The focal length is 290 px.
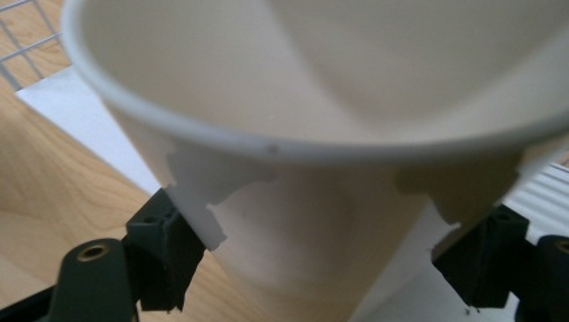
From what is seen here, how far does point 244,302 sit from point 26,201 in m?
0.141

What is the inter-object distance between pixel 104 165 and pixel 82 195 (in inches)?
0.89

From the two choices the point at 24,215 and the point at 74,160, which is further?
the point at 74,160

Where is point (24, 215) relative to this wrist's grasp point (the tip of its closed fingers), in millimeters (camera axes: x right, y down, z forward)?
(-154, 24, 49)

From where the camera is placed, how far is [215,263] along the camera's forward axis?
14.7 cm

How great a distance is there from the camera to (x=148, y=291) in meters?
0.069

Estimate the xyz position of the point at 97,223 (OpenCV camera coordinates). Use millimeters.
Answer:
(-103, 35, 160)

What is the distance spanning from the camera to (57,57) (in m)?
0.257

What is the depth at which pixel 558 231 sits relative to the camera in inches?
5.77

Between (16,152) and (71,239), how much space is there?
3.38 inches

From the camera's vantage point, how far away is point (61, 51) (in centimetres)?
26.2

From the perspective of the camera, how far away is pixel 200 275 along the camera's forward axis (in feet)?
0.471

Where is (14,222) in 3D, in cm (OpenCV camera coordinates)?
(-14.8, 3.4, 15.9)

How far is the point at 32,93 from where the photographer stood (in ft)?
0.665

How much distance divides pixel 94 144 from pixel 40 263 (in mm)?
69

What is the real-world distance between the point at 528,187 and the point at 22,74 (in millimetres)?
373

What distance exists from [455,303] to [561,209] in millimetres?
89

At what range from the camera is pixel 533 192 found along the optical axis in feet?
0.527

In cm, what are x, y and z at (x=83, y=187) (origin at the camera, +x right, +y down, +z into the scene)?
(-12.0, 1.6, 17.4)

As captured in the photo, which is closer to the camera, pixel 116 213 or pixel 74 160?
pixel 116 213

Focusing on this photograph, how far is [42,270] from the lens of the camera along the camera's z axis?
144mm

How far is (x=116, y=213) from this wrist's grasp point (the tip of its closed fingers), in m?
0.118
